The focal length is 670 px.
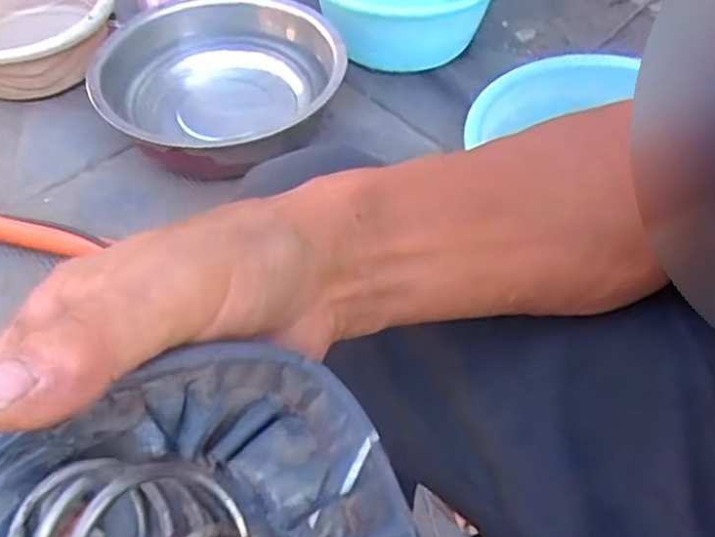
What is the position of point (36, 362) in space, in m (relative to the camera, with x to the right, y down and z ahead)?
(-0.072, 0.021, 0.146)

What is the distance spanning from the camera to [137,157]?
3.305 ft

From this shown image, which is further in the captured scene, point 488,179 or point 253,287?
point 488,179

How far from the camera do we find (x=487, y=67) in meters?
1.23

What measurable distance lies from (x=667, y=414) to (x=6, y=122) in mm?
993

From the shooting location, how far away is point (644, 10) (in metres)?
1.28

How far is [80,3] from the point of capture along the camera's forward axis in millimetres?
1130

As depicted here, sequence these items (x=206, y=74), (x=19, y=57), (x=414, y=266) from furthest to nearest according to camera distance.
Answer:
(x=206, y=74) → (x=19, y=57) → (x=414, y=266)

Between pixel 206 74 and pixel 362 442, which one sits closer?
pixel 362 442

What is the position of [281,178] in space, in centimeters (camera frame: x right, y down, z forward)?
(-11.9, -14.1, 104.8)

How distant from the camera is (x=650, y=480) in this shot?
322mm

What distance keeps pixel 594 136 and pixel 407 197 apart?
11.8cm

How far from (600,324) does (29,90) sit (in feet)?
3.30

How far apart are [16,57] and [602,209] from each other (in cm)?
93.0

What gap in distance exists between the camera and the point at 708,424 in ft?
1.05

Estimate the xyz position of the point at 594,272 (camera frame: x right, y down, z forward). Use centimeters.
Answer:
(10.0, 0.2, 29.7)

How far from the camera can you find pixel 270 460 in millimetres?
174

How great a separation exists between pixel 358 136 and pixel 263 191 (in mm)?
178

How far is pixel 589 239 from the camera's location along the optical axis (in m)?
0.29

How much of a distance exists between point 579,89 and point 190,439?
0.99 meters

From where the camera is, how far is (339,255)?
0.22 metres

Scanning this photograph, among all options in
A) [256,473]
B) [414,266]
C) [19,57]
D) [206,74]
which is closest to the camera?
[256,473]

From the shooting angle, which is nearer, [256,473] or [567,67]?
[256,473]
